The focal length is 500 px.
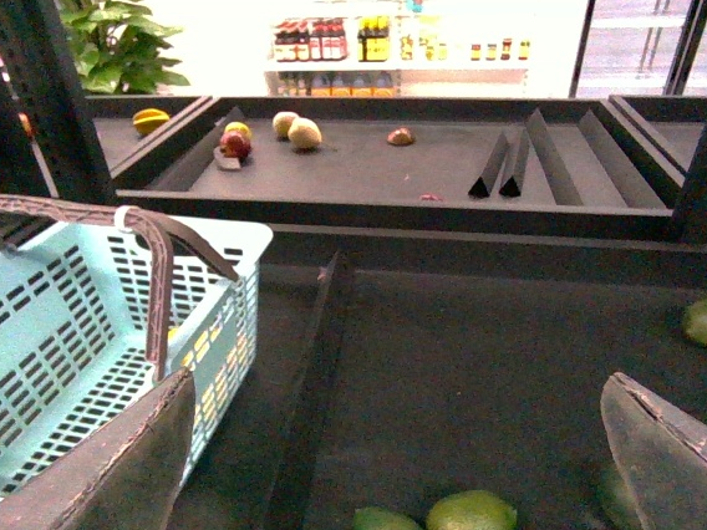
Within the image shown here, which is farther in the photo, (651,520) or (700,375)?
(700,375)

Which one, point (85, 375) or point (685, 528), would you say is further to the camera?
point (85, 375)

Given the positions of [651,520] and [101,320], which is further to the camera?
[101,320]

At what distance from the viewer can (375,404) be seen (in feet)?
1.984

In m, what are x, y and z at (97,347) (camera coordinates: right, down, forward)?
(-0.340, 0.110, 0.655)

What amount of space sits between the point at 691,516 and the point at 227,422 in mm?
554

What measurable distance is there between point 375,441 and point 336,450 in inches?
1.79

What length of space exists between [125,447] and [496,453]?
20.94 inches

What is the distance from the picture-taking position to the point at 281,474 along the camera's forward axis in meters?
0.451

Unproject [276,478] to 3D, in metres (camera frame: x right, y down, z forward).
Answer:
(-0.068, 0.191, 0.438)

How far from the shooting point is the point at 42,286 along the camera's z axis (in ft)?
1.902

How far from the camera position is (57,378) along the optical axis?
0.592 m

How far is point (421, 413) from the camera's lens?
1.939ft

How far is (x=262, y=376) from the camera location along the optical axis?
0.639 m

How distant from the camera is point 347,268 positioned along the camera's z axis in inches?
32.56

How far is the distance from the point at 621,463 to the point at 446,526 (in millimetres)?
383

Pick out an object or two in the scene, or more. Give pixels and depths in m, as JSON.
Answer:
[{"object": "basket", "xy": [227, 309], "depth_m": 0.511}]

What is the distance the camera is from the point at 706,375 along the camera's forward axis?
24.76 inches
